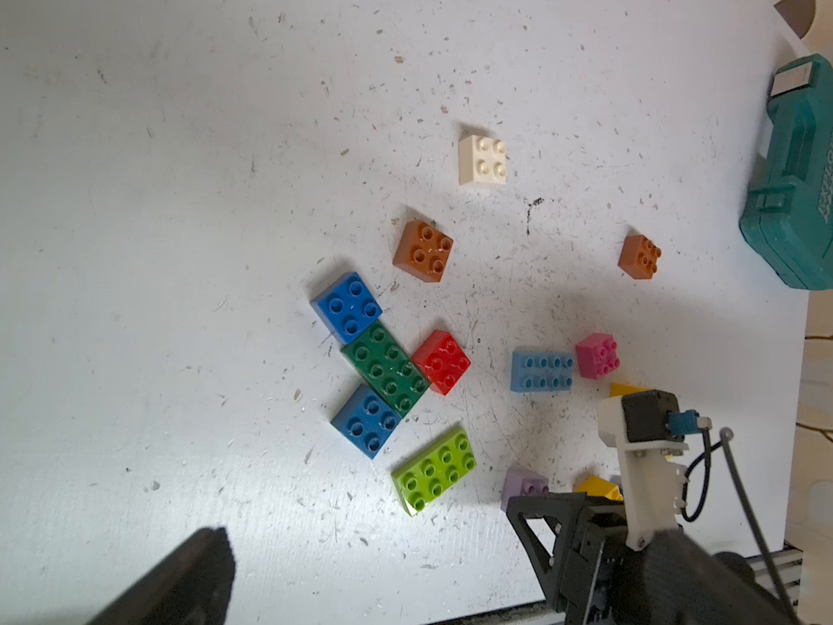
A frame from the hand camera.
Is the light blue long brick at x=541, y=369 right of the gripper or left of it?
=> right
Along the gripper's forward direction, how far do the fingertips have left to the light blue long brick at x=541, y=369?
=> roughly 25.1cm
